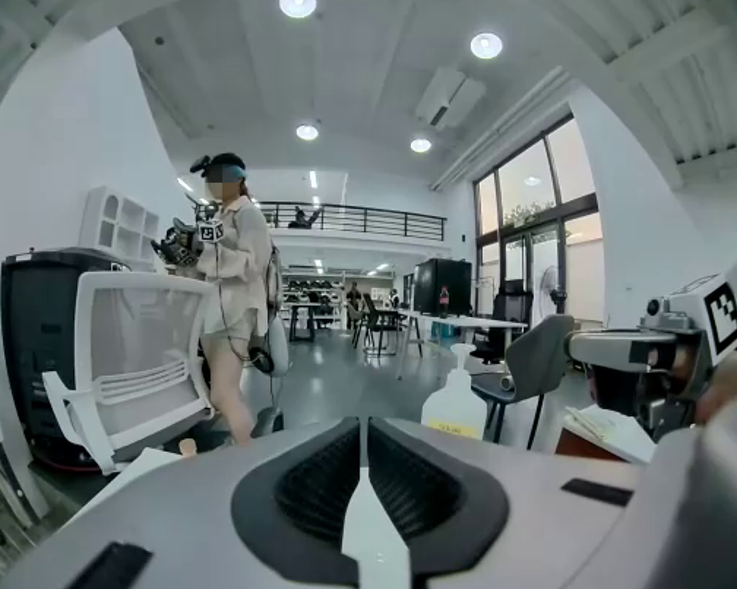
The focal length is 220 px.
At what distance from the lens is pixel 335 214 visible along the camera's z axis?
6.053 m

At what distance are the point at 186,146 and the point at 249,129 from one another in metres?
1.948

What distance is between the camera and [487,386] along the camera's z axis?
3.426 ft

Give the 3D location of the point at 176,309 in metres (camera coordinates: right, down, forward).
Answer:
(-0.619, 0.039, 0.572)

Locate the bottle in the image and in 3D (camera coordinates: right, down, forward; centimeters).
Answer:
(458, 404), at (13.4, 16.1, 29.2)

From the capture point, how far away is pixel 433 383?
2.230 meters

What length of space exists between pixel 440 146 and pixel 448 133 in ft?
1.608

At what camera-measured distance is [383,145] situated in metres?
5.428

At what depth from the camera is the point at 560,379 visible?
2.911ft

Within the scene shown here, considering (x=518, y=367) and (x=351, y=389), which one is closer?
(x=518, y=367)

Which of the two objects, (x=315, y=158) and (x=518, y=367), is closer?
(x=518, y=367)

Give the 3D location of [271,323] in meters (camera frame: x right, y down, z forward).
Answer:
(-0.495, 0.146, 1.058)

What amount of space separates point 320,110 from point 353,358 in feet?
18.162

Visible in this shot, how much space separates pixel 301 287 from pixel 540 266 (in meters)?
5.547

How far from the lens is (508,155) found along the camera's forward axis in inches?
168.55

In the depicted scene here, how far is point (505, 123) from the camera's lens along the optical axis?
3463 mm

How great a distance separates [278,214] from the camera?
19.496 ft

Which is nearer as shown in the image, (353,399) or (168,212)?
(353,399)
